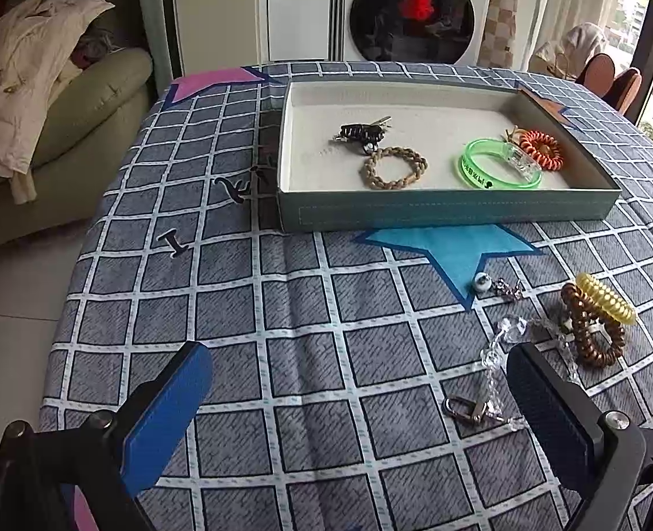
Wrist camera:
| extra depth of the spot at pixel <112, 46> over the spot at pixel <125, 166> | 52 cm |
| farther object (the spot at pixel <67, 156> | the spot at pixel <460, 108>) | the spot at pixel <67, 156> |
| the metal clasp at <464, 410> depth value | 16 cm |
